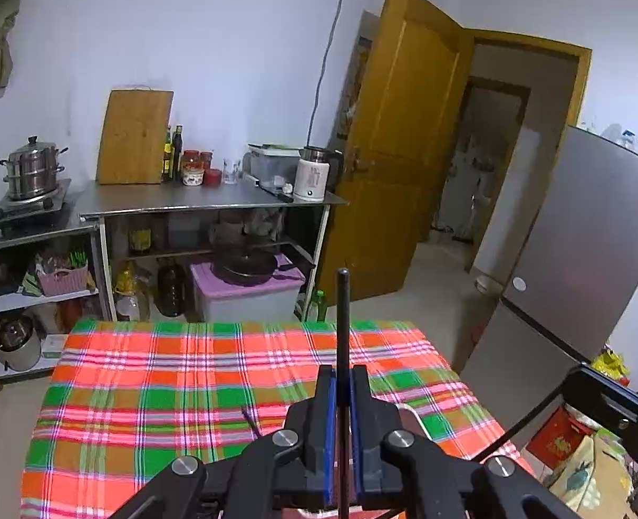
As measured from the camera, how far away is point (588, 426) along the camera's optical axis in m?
0.890

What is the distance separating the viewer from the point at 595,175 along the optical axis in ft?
2.662

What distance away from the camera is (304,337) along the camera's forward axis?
63.0 cm

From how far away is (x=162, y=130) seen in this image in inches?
50.86

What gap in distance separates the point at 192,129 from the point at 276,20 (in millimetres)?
717

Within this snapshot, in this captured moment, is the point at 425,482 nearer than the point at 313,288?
Yes

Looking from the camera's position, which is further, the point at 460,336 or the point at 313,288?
the point at 460,336

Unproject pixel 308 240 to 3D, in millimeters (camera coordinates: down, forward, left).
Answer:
(-102, 1742, 56)

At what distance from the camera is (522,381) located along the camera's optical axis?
3.574 ft

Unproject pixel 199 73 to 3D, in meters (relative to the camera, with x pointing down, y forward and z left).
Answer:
(-0.907, 1.307, 0.588)

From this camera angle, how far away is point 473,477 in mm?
59

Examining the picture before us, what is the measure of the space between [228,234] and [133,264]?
526mm

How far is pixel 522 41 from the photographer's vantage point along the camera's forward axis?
1338 mm

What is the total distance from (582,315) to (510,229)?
2046 millimetres

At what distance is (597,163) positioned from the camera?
0.797m

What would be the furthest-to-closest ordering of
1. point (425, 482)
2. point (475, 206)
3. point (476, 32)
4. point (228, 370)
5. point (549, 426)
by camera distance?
point (475, 206) > point (476, 32) > point (549, 426) > point (228, 370) > point (425, 482)

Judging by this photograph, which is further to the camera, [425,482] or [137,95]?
[137,95]

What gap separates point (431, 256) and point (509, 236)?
0.852m

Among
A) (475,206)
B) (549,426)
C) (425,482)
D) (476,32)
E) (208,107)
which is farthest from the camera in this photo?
(475,206)

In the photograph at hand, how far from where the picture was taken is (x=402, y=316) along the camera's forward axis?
2.104 metres

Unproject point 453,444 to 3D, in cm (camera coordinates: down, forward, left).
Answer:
(29.2, 42.2, -21.1)

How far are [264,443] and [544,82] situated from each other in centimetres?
336.8

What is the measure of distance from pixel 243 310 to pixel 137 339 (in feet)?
3.149
